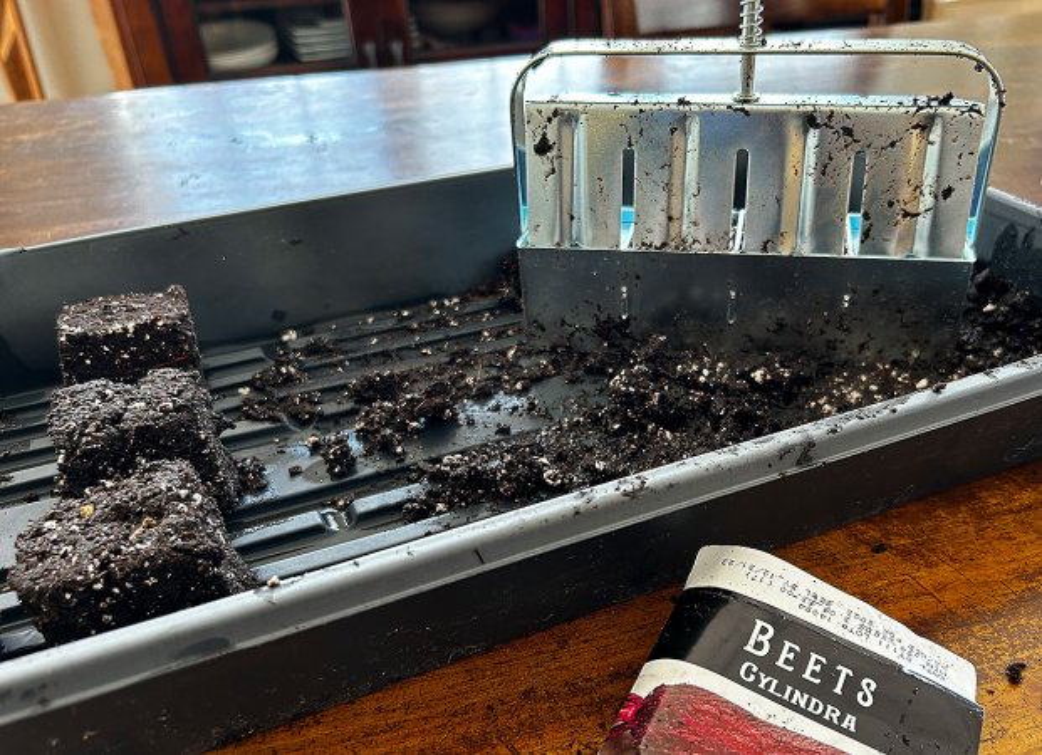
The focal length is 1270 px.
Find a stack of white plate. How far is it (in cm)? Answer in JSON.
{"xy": [239, 44], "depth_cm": 415.5}
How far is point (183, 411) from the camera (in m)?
2.134
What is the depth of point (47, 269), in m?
2.309
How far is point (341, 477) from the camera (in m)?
2.190
